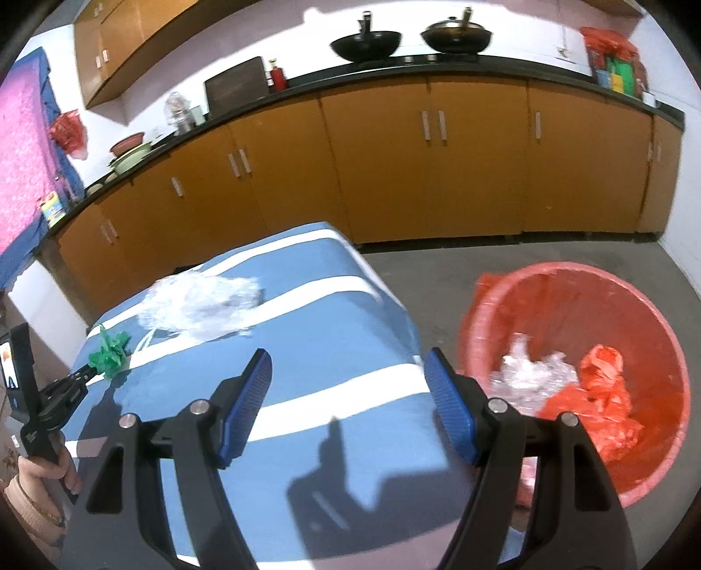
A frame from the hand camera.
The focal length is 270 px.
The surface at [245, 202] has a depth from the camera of 42.8 inches.
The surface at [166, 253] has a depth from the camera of 53.5 inches.
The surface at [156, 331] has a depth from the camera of 12.3 inches.
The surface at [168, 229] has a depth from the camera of 48.9 inches.
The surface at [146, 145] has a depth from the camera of 51.9 inches.
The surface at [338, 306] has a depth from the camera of 10.7 inches.
